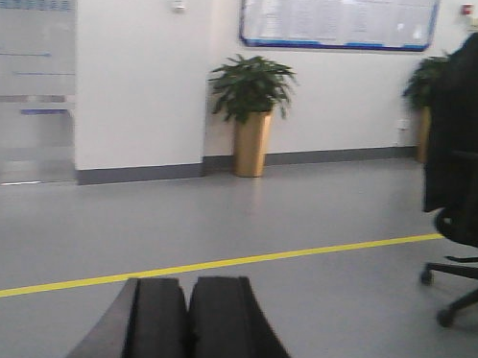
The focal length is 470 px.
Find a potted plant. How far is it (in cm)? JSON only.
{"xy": [250, 85], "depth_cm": 341.9}
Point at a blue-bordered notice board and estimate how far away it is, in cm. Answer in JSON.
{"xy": [315, 6], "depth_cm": 388.1}
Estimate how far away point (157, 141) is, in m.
3.434
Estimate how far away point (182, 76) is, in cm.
338.4
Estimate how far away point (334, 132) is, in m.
4.190
